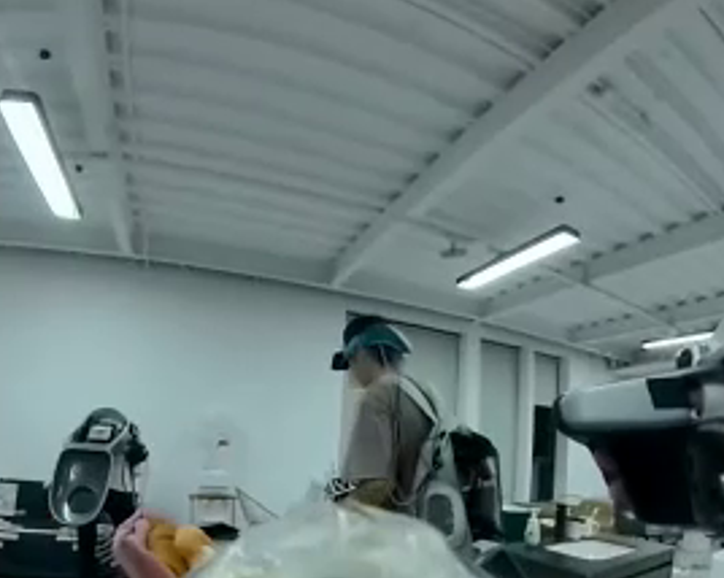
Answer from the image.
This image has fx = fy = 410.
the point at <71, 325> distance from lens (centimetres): 322.8
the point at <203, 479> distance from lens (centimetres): 313.4
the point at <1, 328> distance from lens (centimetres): 294.3
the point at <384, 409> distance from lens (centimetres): 109.2
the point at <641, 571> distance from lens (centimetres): 129.9
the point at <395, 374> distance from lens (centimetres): 122.0
